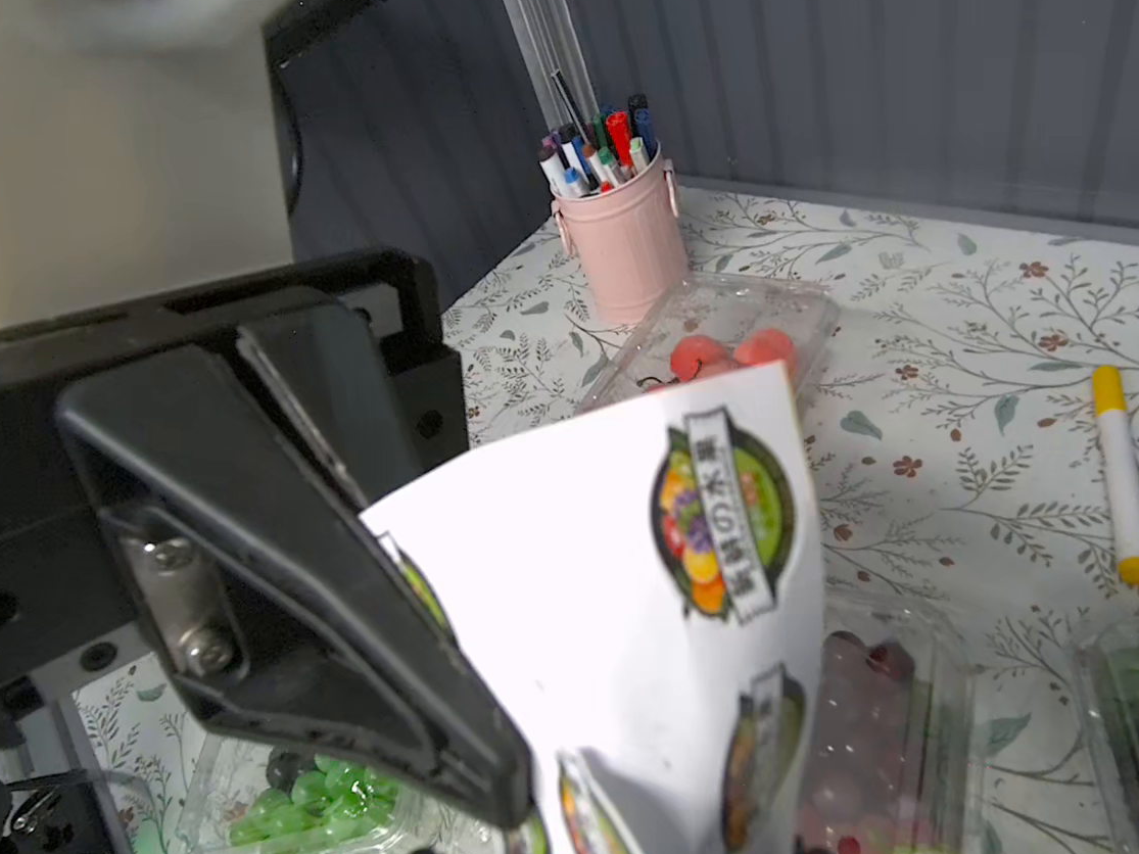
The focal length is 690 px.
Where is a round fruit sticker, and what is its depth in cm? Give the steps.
Location: (721, 496)
Opposite edges: (652, 502), (792, 526)
Size in pixels = sqrt((792 - 652)^2 + (526 - 502)^2) = 142 px
Actual size ≈ 1.5 cm
Distance from the camera = focal length * actual size / size in pixels = 690 * 1.5 / 142 = 7.3 cm
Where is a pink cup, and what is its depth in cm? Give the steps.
Location: (619, 229)
Opposite edges: (611, 190), (655, 301)
Size in pixels = sqrt((655 - 611)^2 + (301 - 190)^2) = 119 px
Actual size ≈ 9.2 cm
Distance from the camera = focal length * actual size / size in pixels = 690 * 9.2 / 119 = 53.3 cm
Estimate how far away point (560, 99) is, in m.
0.806
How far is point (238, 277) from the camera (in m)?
0.126
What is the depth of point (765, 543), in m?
0.070
